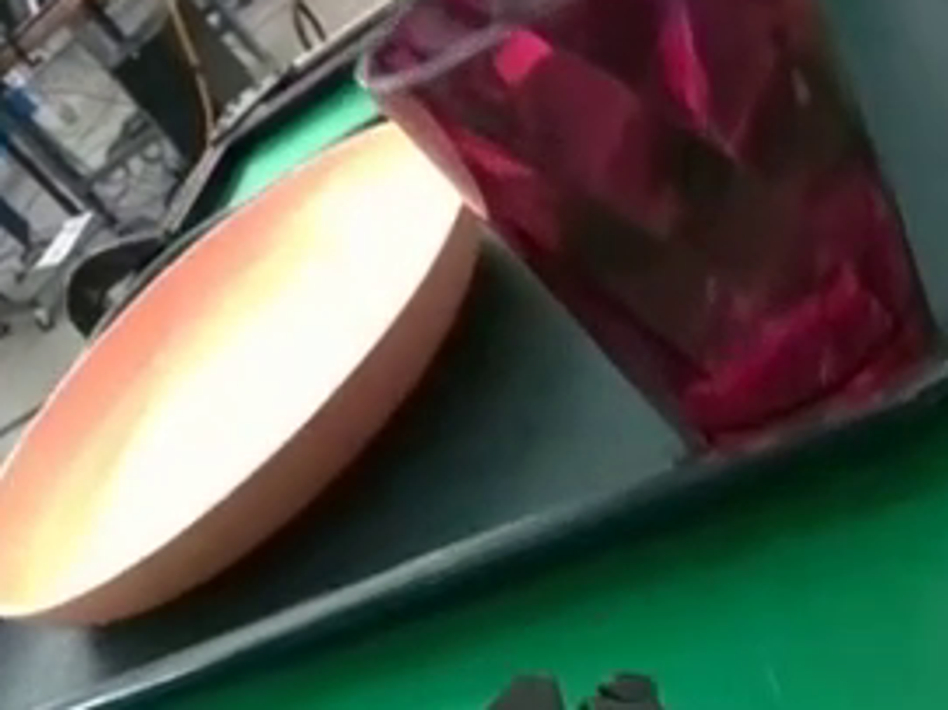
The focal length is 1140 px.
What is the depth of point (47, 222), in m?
4.645
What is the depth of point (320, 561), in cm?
33.5
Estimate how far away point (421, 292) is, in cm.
34.3
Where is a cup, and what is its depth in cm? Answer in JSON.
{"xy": [683, 148], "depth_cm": 20.6}
